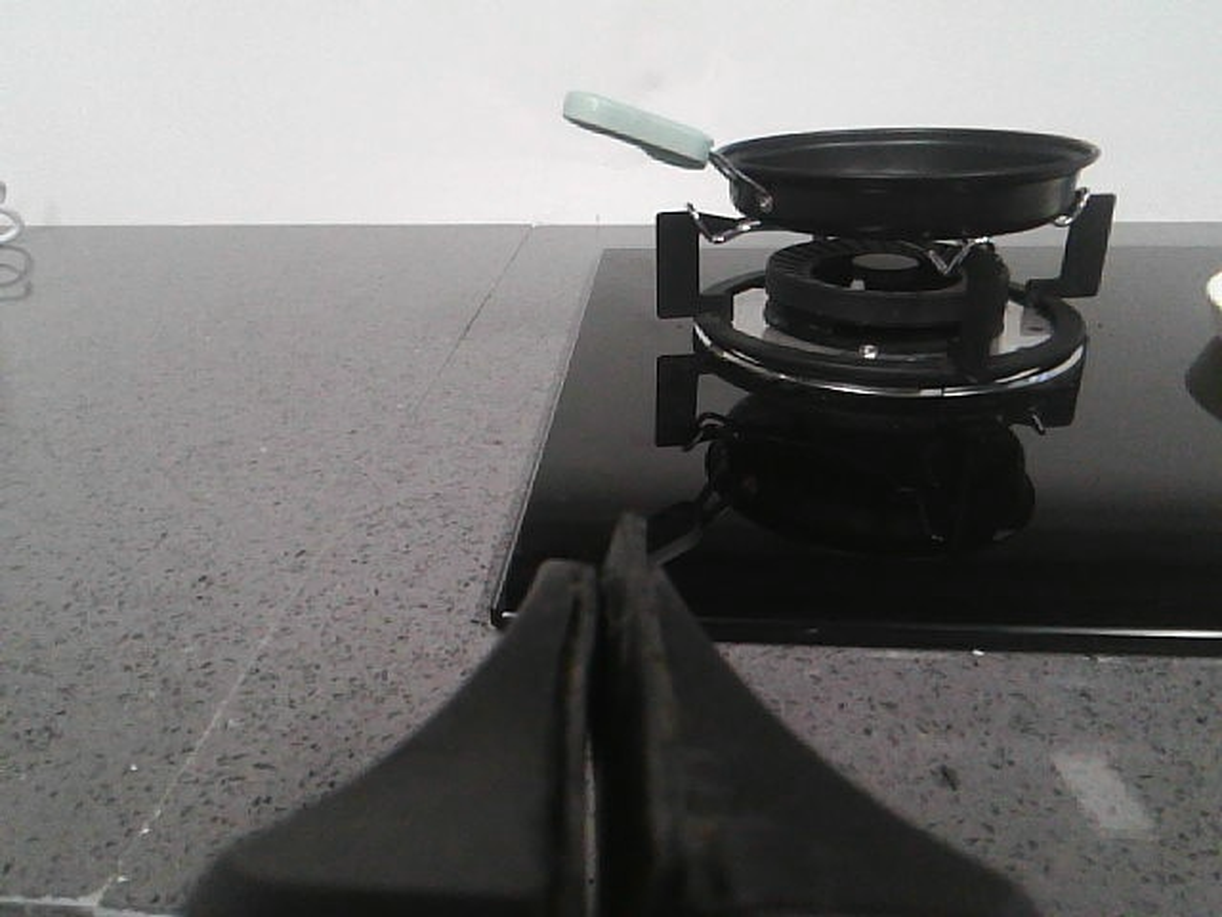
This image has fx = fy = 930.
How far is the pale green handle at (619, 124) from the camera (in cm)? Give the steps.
True size ≈ 6.2 cm
Edge pixels: (564, 104), (708, 156)
Apparent size = sqrt((708 - 564)^2 + (156 - 104)^2) = 153 px
Depth = focal length * true size / apparent size = 930 * 6.2 / 153 = 37.7 cm
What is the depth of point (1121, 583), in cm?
26.2
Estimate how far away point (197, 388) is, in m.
0.42
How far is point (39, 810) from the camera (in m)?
0.20
